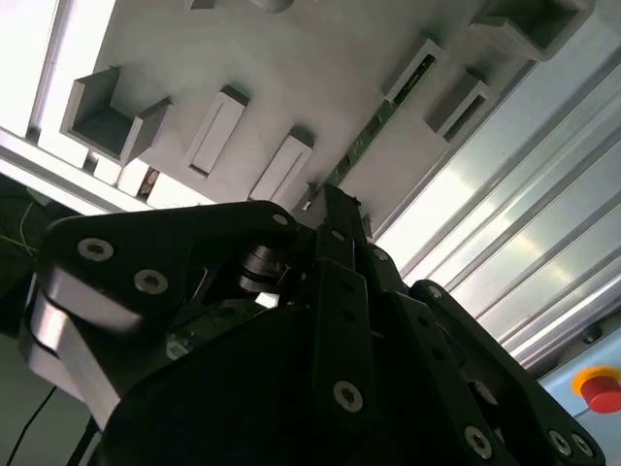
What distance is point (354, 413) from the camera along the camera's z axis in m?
0.063

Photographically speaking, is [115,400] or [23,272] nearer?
[115,400]

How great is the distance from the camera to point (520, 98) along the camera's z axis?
23.2 cm

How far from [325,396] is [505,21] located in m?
0.184

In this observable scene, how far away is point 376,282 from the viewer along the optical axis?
0.373ft

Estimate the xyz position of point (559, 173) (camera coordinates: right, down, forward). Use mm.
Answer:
(168, -38, 256)

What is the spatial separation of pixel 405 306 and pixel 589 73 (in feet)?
0.715

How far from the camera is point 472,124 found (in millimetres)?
211

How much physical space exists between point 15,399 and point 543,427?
5.314ft

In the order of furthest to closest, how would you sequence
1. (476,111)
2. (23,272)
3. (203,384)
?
(23,272) → (476,111) → (203,384)

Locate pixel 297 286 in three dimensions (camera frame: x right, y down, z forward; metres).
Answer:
(-0.003, 0.016, 0.110)

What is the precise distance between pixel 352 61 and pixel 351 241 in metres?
0.135

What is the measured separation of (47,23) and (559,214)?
351 millimetres

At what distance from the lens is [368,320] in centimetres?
8.8

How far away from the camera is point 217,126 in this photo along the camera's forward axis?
232mm

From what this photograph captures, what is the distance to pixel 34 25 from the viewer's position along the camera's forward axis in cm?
22.3

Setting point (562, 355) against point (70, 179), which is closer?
point (70, 179)

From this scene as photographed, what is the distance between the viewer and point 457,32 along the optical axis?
0.686 ft

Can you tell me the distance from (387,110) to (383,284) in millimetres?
138

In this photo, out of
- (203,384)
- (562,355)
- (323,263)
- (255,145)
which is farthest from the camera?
(562,355)

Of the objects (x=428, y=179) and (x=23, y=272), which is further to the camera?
(x=23, y=272)

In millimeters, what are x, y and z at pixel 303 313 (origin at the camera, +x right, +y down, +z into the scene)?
(-1, 19, 90)

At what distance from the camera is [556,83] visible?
0.227 metres
